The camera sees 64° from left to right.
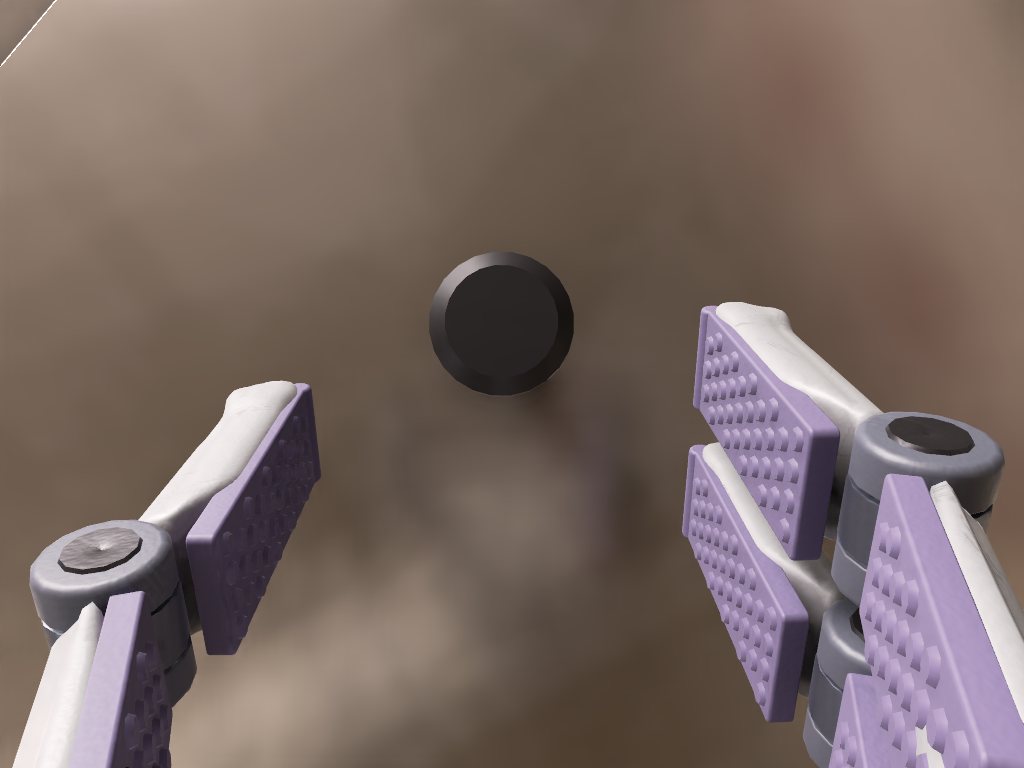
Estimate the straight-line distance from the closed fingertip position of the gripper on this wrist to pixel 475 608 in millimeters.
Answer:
96

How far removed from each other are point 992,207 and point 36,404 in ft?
0.861

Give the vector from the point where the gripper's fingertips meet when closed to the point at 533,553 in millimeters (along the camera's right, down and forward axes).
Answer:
(7, 31, 85)

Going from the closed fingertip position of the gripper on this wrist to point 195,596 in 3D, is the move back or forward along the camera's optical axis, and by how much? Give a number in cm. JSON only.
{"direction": "back", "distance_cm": 2.4}

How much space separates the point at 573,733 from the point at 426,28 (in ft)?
0.633

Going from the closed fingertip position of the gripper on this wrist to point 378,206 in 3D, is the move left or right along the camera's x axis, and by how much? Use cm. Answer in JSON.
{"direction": "left", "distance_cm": 3.5}

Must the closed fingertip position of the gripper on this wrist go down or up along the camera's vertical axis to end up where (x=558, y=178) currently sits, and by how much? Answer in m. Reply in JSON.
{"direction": "up", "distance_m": 0.069}

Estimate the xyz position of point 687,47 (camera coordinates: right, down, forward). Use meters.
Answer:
(0.048, -0.092, 0.224)

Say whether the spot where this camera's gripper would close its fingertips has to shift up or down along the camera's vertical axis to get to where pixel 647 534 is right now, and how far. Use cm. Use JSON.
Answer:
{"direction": "down", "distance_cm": 2.6}

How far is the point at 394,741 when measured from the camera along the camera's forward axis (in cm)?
21.2

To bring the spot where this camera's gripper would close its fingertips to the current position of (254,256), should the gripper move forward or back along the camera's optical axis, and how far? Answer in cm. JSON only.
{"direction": "forward", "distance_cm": 9.0}

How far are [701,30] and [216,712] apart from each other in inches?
8.81

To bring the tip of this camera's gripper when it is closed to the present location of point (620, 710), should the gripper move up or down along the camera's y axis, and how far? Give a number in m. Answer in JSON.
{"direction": "down", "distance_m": 0.072}

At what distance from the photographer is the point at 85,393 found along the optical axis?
217mm

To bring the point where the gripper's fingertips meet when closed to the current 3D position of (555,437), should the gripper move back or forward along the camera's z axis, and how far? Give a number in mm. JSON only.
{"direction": "forward", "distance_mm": 87}

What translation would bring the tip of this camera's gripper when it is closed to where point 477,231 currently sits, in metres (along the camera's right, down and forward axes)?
(-0.008, -0.055, 0.090)

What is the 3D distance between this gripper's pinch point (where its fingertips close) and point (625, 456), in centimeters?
9.3

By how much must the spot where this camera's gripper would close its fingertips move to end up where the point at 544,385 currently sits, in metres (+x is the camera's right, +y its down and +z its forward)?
(0.010, -0.013, 0.088)

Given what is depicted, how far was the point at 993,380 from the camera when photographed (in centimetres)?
21.9

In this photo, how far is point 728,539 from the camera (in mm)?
122
